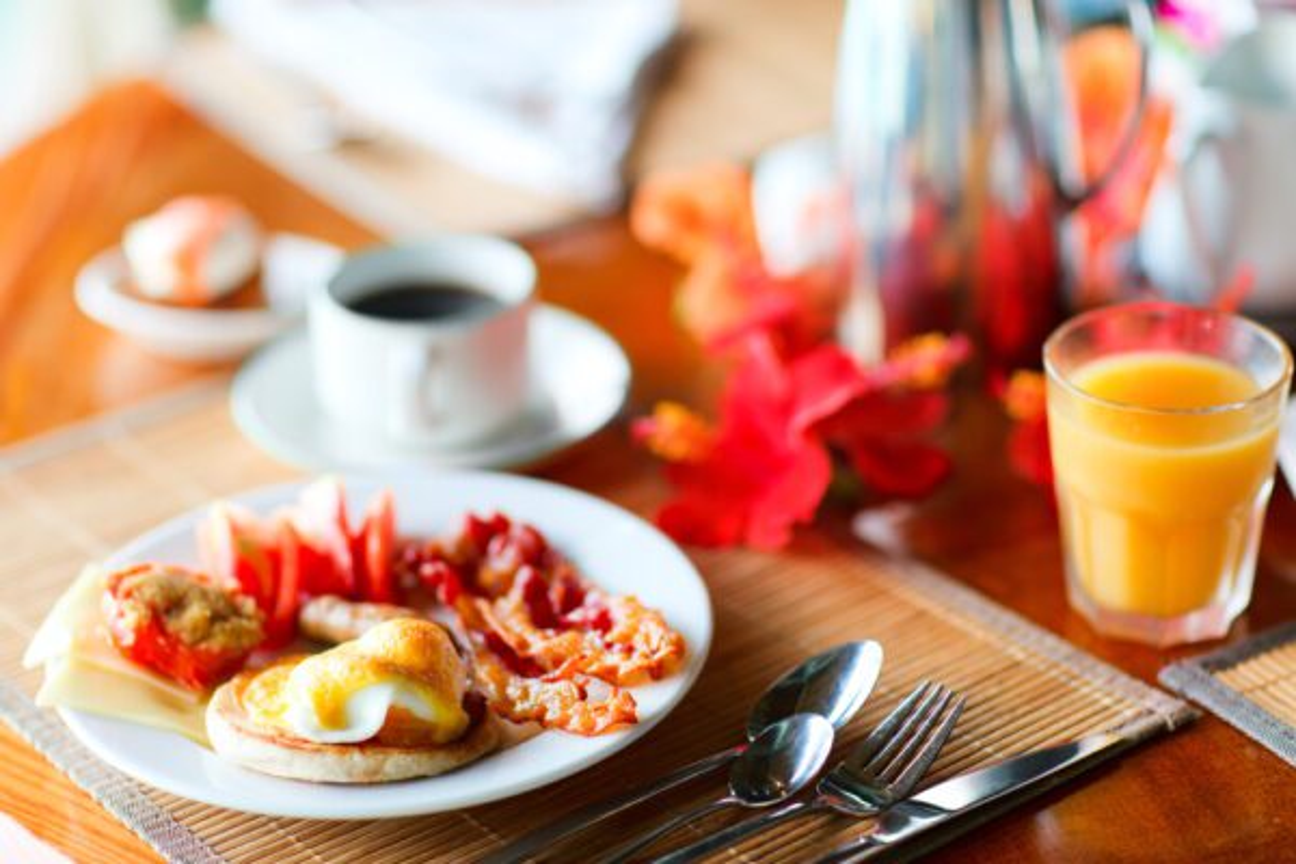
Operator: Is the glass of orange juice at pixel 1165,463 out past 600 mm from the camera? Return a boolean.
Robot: true
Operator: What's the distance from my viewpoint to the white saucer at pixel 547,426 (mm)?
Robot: Somewhere near 1062 mm.
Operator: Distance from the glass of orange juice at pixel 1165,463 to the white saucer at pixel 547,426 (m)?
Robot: It comes to 0.271 m.
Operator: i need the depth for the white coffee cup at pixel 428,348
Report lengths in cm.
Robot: 101.8 cm.
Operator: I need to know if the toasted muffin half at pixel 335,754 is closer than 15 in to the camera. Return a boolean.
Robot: false
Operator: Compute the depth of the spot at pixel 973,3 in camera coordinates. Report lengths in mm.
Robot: 1045 mm from the camera.
